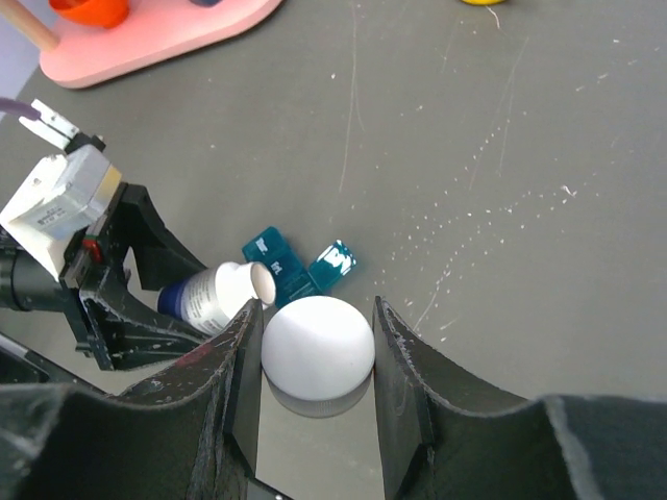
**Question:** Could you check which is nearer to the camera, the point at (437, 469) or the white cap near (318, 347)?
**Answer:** the point at (437, 469)

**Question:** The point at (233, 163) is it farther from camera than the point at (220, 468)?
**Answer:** yes

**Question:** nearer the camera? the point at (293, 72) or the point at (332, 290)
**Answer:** the point at (332, 290)

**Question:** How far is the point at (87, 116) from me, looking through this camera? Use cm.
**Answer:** 56.4 cm

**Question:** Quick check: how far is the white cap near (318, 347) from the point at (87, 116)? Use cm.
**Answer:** 59.2 cm

